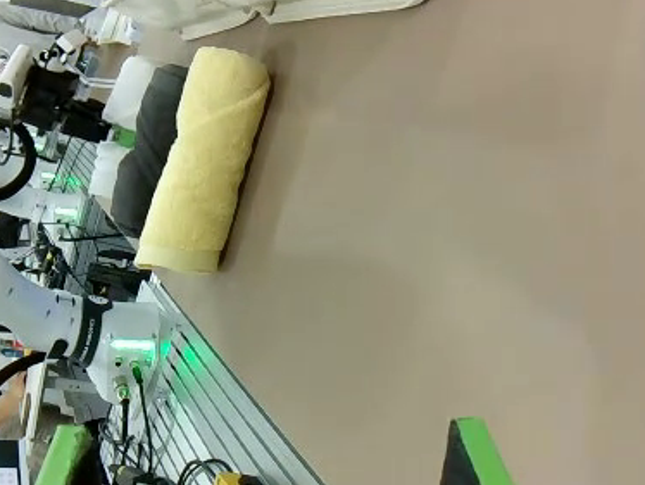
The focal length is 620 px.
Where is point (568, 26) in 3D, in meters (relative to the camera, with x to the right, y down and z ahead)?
(0.133, -0.117, 0.308)

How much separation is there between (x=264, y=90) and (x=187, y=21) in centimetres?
26.9

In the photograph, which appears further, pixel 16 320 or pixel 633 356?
pixel 16 320

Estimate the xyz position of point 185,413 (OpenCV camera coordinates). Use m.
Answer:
(-0.215, 0.268, 0.944)

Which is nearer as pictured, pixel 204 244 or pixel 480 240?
pixel 480 240

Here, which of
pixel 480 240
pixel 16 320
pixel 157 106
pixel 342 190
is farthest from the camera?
pixel 16 320

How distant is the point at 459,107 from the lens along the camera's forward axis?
1.210 feet

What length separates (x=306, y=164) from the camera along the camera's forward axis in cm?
50.6

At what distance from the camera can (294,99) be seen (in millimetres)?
548

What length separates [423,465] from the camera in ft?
1.062

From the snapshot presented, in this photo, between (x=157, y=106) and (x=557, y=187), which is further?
(x=157, y=106)

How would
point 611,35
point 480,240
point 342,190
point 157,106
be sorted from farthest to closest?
point 157,106 → point 342,190 → point 480,240 → point 611,35

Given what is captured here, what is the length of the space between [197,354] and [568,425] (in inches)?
30.04

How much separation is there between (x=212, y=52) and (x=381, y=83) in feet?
0.656

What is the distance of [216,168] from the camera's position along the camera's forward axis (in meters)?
0.562

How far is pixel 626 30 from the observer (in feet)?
0.907

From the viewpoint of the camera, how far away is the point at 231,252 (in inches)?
22.90

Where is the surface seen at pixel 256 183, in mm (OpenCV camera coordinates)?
(-61, -54, 573)

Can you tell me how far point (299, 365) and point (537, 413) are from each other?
210mm

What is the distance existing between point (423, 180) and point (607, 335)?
0.163 meters

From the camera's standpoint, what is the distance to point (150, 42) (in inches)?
42.32

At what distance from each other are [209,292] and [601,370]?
16.55 inches

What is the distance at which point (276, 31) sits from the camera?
0.618 metres
